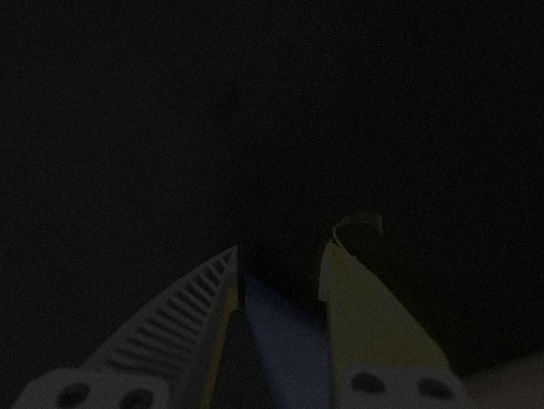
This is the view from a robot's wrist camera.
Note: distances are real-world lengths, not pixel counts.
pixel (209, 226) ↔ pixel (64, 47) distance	71 mm.
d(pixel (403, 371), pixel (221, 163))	77 mm.
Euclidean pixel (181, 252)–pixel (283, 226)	36 mm.
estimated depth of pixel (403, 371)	75 mm.
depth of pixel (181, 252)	130 mm.
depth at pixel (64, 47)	121 mm.
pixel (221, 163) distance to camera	123 mm.
